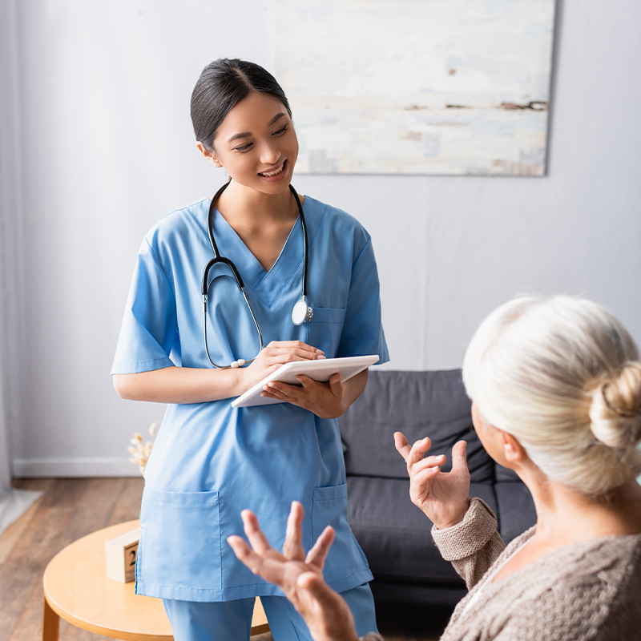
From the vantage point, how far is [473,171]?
10.1 ft

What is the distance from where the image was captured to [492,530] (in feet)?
3.47

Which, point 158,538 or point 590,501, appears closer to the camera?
point 590,501

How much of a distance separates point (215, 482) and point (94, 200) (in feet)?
7.98

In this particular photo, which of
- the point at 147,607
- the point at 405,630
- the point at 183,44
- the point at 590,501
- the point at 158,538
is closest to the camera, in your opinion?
the point at 590,501

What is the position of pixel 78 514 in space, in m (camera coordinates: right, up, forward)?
(-1.10, -0.88, 2.91)

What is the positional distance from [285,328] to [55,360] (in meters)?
2.45

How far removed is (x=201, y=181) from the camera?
3.18m

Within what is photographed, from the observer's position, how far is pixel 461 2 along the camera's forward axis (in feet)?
9.71

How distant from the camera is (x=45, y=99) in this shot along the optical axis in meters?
3.10

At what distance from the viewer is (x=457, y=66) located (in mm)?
3000

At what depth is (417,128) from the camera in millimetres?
3053

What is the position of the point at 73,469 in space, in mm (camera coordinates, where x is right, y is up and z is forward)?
(-1285, -777, 3334)

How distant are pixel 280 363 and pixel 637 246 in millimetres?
2680

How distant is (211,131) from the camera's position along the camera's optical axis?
116cm

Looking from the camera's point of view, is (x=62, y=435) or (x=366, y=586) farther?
(x=62, y=435)

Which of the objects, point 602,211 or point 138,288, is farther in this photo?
point 602,211

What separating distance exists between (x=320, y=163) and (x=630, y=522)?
2546 mm

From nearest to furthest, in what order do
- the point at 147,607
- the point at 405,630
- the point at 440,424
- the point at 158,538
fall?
the point at 158,538 < the point at 147,607 < the point at 405,630 < the point at 440,424

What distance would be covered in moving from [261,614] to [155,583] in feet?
2.08

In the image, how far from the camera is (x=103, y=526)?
9.13 ft

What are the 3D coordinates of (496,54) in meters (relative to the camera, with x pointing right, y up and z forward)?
(0.82, 1.24, 2.99)

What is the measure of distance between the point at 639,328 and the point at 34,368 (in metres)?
3.07
